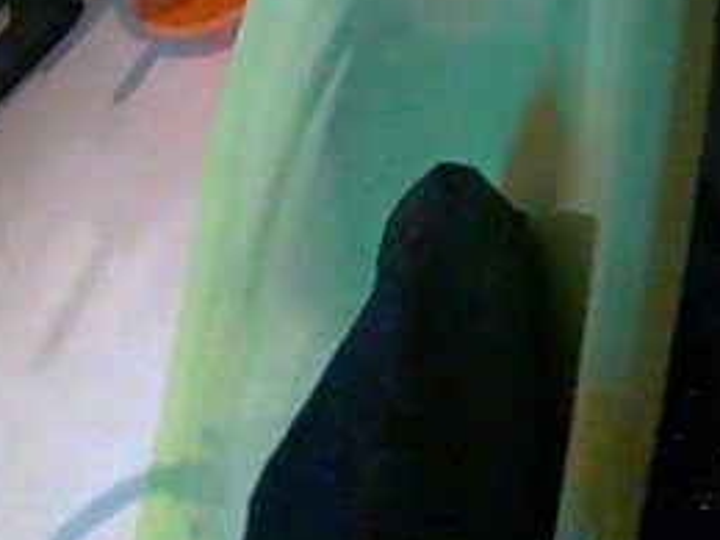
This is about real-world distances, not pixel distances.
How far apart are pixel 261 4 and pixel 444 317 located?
0.528ft

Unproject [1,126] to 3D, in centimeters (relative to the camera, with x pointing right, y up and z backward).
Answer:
(-17.8, 7.3, -56.4)

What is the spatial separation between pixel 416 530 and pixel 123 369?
282mm

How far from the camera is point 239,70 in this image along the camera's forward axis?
0.23 meters

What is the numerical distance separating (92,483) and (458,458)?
274mm

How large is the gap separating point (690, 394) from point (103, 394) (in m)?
0.29

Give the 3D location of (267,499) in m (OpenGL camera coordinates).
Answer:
(-0.005, -0.013, -0.068)

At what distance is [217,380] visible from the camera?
0.24m

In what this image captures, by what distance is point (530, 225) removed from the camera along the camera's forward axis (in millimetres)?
85

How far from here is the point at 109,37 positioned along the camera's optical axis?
482 millimetres

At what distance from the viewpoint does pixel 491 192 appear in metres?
0.08

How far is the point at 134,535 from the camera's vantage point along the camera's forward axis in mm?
289

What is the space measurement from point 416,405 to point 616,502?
1.3 centimetres

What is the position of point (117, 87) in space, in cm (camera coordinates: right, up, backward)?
(-9.6, 7.4, -44.7)

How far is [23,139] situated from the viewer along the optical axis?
521 millimetres

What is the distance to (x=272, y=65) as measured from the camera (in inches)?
8.31

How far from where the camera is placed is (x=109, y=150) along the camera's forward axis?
1.386 feet

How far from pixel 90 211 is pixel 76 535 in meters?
0.14
